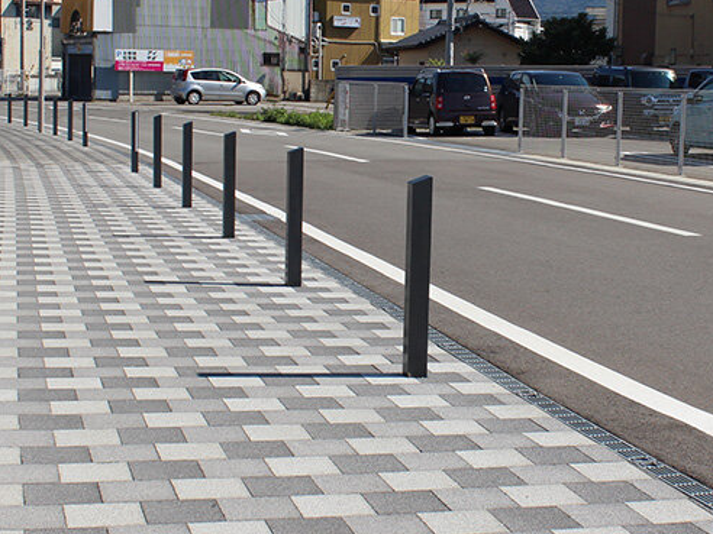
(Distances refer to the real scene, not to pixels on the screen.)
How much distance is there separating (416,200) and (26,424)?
2278mm

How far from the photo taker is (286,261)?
9.42 meters

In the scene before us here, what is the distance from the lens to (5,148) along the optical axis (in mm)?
25446

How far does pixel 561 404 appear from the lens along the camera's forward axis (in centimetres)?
602

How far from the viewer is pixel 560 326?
7880mm

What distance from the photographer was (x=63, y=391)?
19.4 ft

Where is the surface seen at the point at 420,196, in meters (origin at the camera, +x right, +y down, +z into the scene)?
(0.33, -0.37, 6.40)

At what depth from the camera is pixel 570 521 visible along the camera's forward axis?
4380mm

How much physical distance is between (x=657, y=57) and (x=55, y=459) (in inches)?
1636

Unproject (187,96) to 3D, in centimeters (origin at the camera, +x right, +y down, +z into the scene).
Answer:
(-744, -754, 5423)

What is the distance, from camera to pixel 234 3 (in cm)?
6505

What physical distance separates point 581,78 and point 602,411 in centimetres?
2825

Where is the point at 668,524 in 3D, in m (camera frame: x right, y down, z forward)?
(1.10, 0.91, 4.40)

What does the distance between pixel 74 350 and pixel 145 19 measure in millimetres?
57994

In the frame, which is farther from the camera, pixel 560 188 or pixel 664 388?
pixel 560 188

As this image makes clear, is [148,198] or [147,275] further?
[148,198]

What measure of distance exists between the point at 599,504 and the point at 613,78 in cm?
3313

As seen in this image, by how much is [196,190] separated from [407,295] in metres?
10.4

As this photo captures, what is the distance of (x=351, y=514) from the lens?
172 inches

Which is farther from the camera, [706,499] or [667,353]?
[667,353]

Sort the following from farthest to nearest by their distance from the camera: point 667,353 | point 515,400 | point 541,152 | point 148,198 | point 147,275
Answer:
point 541,152 > point 148,198 > point 147,275 > point 667,353 > point 515,400

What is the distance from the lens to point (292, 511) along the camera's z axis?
4.38 meters

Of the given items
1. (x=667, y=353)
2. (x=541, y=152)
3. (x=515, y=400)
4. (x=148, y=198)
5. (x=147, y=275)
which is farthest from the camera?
(x=541, y=152)
